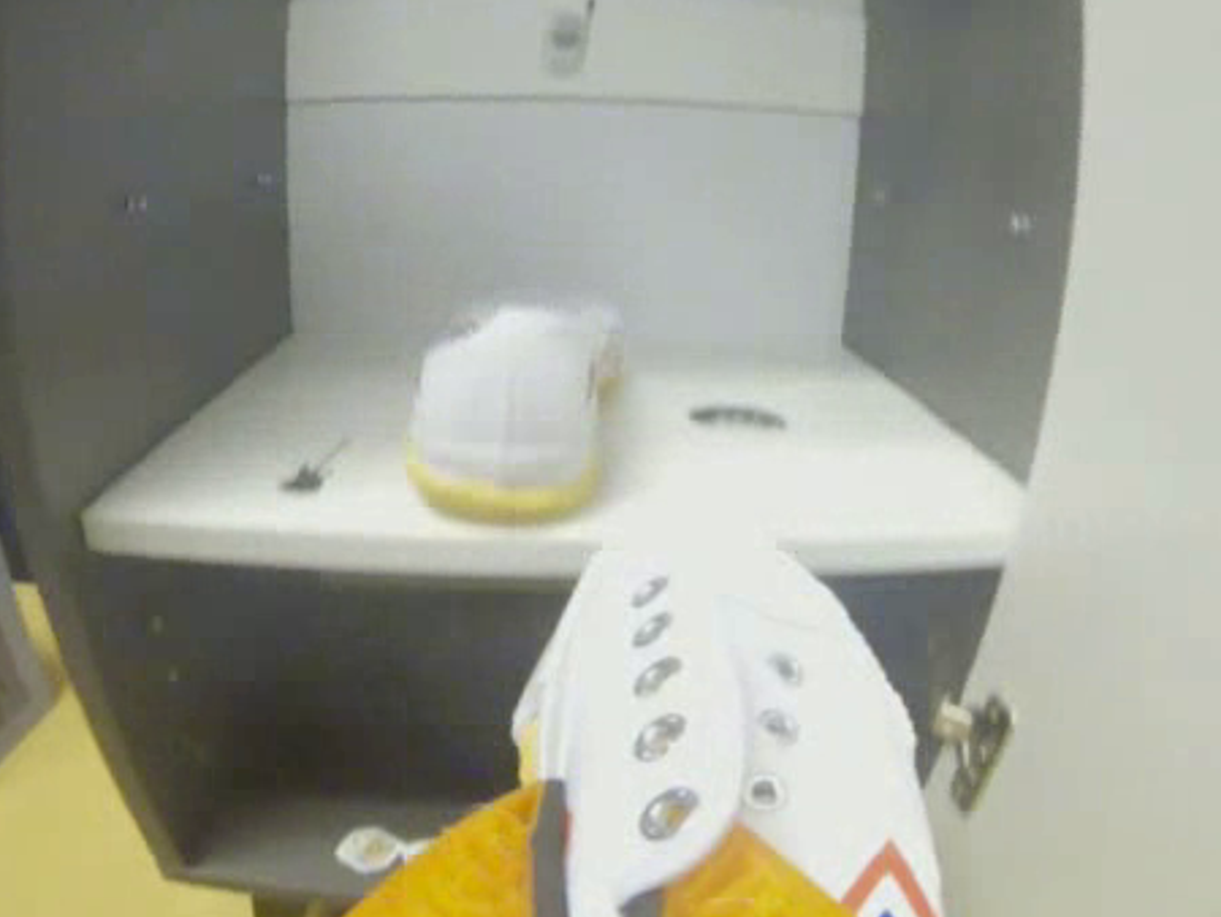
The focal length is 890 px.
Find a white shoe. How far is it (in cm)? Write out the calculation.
Position in the image: (514, 389)
Opposite edges: (417, 408), (601, 416)
Size in the image = sqrt((601 - 417)^2 + (416 - 408)^2) = 184 px
True size ≈ 5.6 cm
Distance from the camera = focal length * true size / size in the image = 890 * 5.6 / 184 = 27.1 cm
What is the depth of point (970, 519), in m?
0.290
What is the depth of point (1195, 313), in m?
0.203
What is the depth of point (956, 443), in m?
0.357
